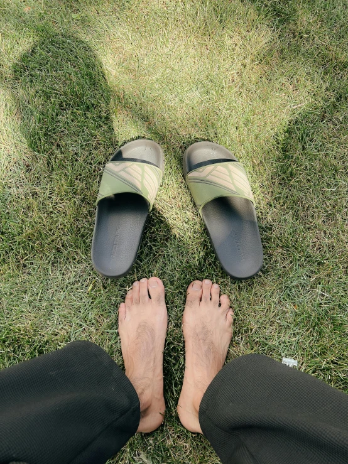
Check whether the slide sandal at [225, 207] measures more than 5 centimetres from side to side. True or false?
true
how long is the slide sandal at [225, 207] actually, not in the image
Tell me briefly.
27.4 centimetres.
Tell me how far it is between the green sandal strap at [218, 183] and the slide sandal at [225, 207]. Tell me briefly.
Close to 5.3 centimetres.
